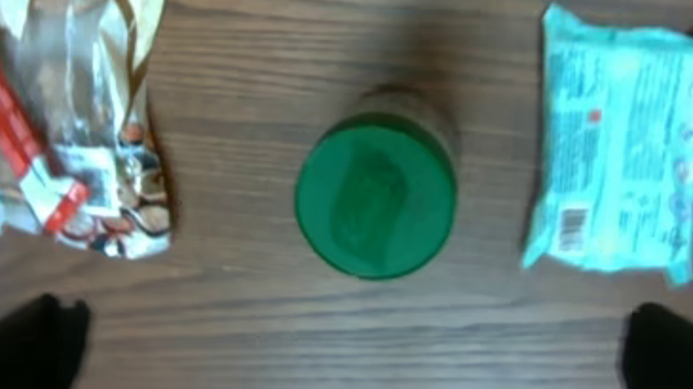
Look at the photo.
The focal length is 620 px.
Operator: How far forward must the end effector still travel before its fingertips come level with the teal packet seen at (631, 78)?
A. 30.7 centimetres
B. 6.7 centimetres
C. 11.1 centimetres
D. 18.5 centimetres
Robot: D
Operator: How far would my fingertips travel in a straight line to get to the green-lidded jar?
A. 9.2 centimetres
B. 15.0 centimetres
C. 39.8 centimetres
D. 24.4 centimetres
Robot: B
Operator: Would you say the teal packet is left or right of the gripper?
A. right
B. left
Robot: A
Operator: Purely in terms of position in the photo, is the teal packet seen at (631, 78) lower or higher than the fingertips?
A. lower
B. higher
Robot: B
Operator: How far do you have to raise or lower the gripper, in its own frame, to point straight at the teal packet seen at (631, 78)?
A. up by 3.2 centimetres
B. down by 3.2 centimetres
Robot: B
